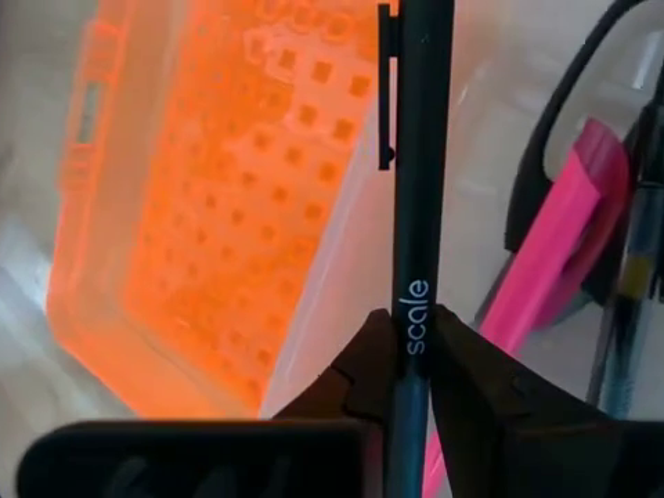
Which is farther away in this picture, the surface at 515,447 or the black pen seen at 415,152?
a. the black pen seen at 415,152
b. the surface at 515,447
a
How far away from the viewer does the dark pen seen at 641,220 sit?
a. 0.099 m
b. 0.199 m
a
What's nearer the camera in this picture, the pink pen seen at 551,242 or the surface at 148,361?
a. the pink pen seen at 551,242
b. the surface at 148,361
a
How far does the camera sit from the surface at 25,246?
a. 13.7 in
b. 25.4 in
a
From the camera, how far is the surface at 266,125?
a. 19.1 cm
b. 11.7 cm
a
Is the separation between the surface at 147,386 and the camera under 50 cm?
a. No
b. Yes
b
